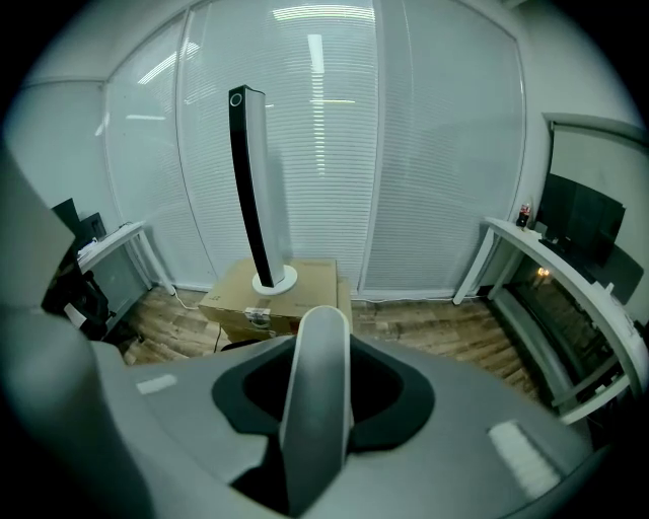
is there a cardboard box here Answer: Yes
